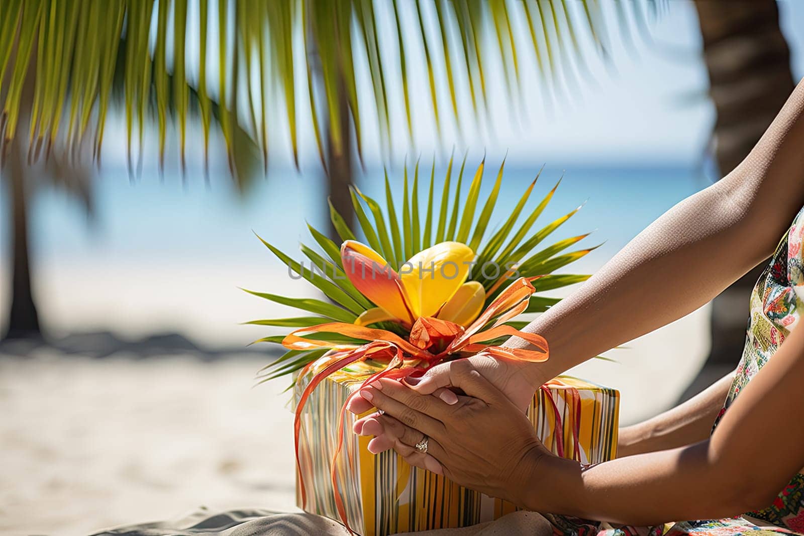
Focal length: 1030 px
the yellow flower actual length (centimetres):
12.1
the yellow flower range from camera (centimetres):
90.2
